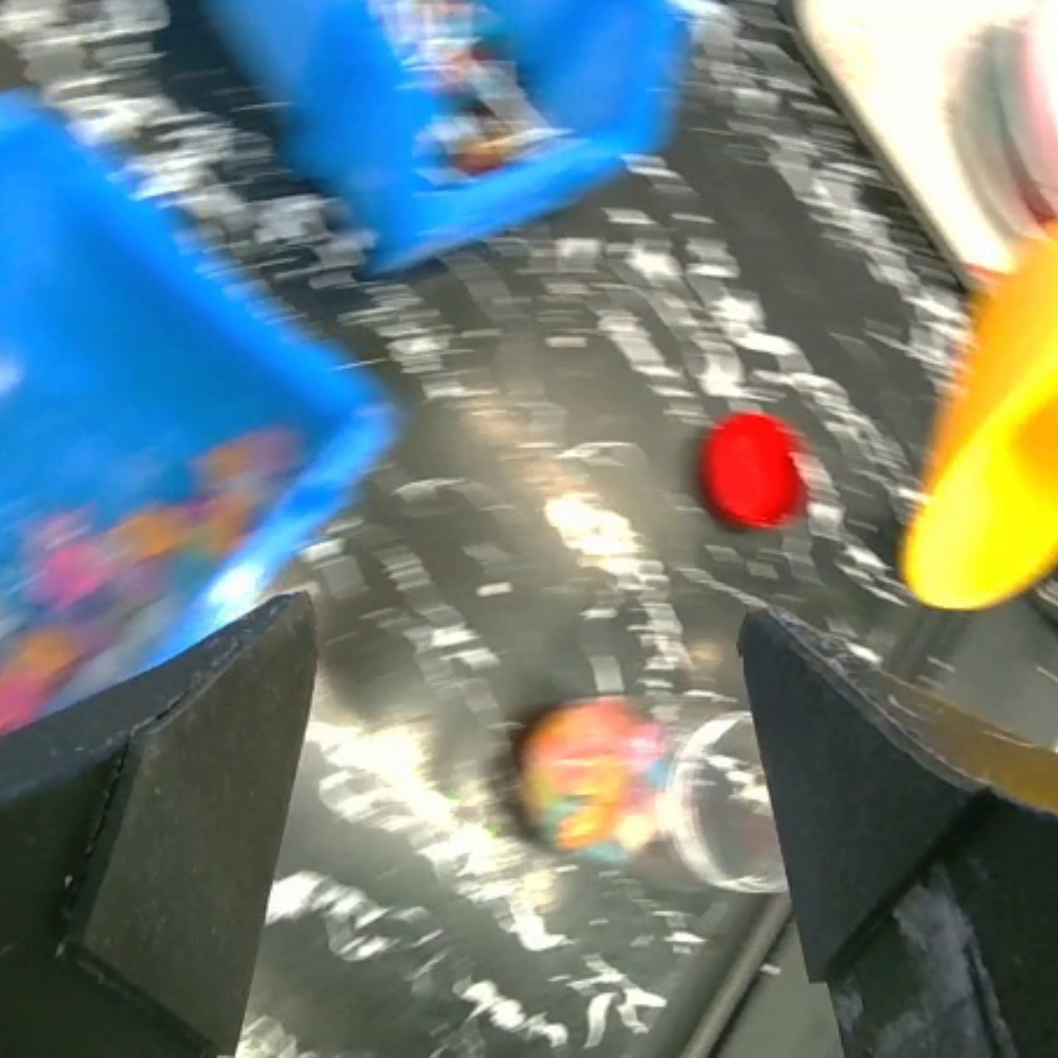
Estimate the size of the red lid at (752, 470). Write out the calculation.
Physical span ≈ 6.5 cm
Edge pixels: (740, 413), (764, 527)
Span in pixels = √((764 - 740)² + (527 - 413)²) = 116 px
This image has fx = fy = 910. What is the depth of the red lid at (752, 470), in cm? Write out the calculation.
Depth = focal length · physical span / span in pixels = 910 · 6.5 / 116 = 51.0 cm
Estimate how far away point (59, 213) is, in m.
0.33
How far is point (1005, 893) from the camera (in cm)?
7.1
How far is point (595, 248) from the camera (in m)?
0.50
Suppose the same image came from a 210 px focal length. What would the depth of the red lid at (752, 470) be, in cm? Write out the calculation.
Depth = focal length · physical span / span in pixels = 210 · 6.5 / 116 = 11.8 cm
